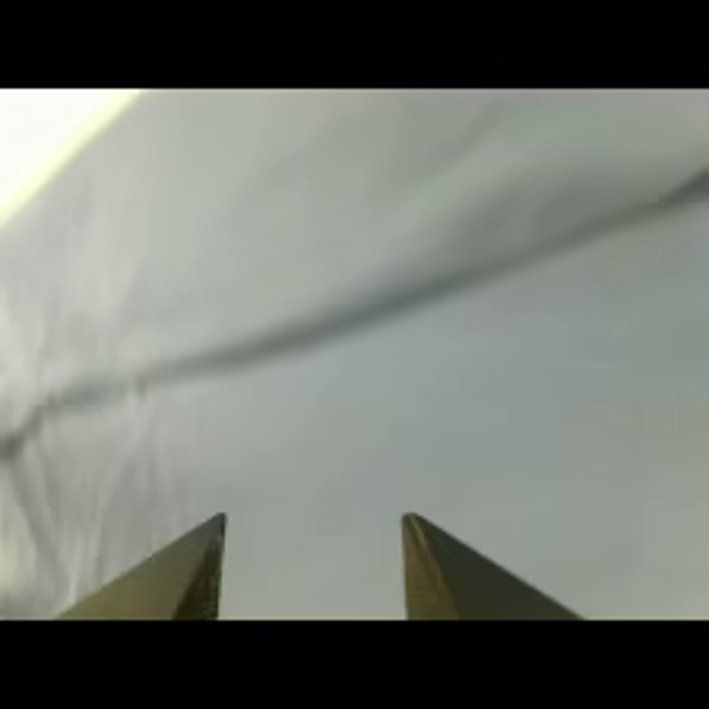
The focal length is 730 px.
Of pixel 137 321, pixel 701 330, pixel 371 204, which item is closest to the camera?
pixel 701 330

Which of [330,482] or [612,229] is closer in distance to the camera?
[612,229]

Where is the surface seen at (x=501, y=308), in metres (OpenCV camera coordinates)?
(0.073, -0.032, 0.275)

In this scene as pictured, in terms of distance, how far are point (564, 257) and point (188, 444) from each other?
24.5 centimetres

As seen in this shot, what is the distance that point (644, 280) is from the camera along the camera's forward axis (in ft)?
0.78

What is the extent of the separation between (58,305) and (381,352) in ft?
0.91

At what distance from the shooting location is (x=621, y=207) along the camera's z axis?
0.783 ft

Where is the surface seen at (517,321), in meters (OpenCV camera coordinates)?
(0.078, -0.027, 0.271)

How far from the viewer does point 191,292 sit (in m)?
0.40

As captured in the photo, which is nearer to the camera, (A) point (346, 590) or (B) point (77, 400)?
(A) point (346, 590)

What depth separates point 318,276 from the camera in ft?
1.10

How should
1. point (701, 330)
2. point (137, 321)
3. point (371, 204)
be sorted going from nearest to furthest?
1. point (701, 330)
2. point (371, 204)
3. point (137, 321)

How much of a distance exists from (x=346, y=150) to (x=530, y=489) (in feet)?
0.53

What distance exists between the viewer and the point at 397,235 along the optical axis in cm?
30.2

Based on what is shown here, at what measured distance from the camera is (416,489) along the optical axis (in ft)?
1.04

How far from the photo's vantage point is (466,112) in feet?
0.89

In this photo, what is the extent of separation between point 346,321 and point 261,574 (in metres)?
0.15

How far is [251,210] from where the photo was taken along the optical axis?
356 millimetres

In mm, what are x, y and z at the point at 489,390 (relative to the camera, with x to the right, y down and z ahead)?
(71, -1, 284)

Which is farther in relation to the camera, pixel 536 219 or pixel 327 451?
pixel 327 451

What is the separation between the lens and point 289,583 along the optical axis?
0.38 metres

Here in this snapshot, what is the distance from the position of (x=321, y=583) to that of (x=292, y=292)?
5.77 inches

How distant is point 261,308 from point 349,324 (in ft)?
0.19
